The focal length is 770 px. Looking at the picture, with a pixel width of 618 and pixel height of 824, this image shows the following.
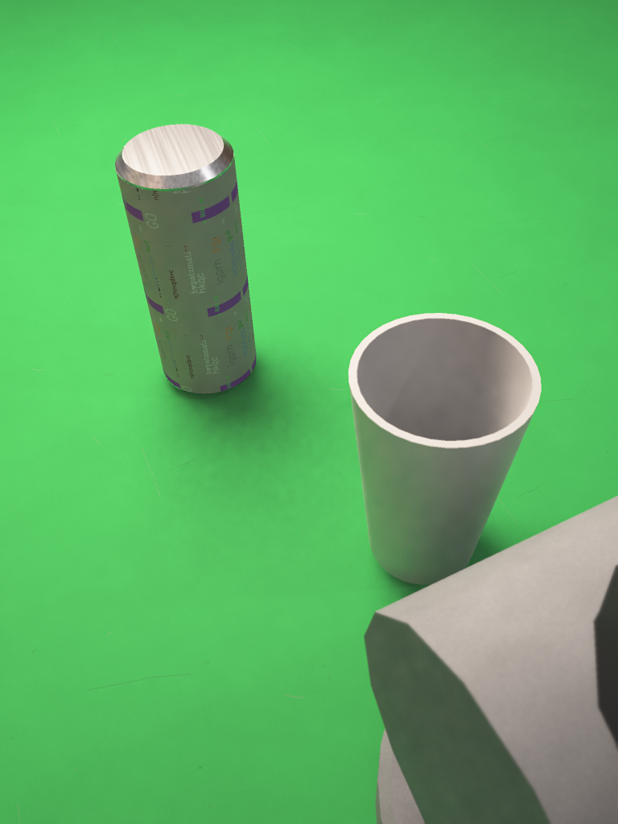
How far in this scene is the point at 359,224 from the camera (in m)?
0.532

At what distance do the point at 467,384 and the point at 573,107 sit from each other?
1.406ft

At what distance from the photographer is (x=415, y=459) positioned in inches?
10.43

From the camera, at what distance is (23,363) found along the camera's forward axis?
44.7cm

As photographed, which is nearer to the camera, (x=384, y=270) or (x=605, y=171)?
(x=384, y=270)

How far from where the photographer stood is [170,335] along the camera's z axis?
15.44 inches

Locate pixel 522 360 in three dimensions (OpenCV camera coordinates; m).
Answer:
(0.079, -0.019, 0.285)

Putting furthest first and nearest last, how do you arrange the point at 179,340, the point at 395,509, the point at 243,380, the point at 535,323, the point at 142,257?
the point at 535,323 > the point at 243,380 > the point at 179,340 > the point at 142,257 > the point at 395,509

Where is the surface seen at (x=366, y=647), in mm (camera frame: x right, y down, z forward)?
(16, 67, 220)

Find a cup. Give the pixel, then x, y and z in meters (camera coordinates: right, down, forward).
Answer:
(437, 401), at (0.055, -0.005, 0.328)

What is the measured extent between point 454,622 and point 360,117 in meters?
0.545

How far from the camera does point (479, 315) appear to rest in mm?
463

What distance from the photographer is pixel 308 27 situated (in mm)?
765

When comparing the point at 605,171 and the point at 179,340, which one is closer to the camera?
the point at 179,340

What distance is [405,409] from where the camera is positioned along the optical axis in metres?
0.329

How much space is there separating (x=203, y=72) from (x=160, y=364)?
1.266ft

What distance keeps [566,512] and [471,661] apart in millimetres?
222

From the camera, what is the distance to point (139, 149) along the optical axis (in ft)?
1.122
